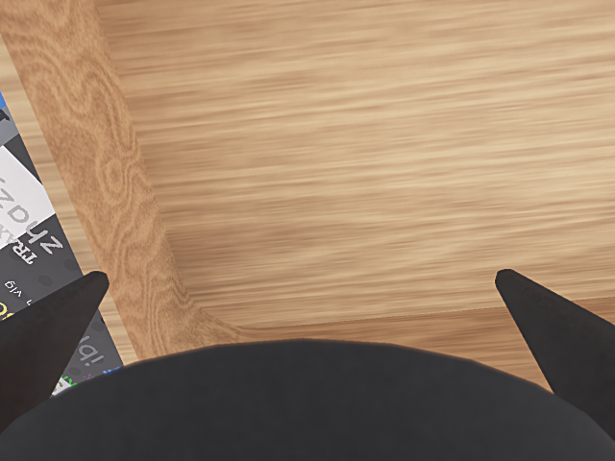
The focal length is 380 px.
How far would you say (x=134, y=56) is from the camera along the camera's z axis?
0.419ft

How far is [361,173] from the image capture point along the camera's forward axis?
149mm

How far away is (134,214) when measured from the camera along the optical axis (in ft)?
0.433

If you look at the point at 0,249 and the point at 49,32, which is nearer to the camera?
the point at 49,32

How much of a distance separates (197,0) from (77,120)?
0.177ft

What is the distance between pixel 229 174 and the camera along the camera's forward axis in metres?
0.148

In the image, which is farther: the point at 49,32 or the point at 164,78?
the point at 164,78

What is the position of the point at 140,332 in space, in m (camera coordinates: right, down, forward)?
(-0.057, 0.035, 0.129)

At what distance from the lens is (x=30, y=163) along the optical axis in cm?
14.7

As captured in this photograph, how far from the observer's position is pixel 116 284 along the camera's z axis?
4.59 inches

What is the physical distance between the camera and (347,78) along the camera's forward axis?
13.3 cm

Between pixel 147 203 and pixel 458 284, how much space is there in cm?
13.9

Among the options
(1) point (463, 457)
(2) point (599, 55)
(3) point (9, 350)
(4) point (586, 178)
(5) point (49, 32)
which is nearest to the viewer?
(1) point (463, 457)

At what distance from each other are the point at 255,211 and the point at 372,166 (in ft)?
0.165

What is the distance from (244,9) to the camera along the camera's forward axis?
12.2cm

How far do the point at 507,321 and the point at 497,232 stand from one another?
0.043 m

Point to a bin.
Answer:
(323,164)

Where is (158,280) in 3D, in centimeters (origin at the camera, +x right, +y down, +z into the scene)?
(-5.8, 1.9, 14.6)
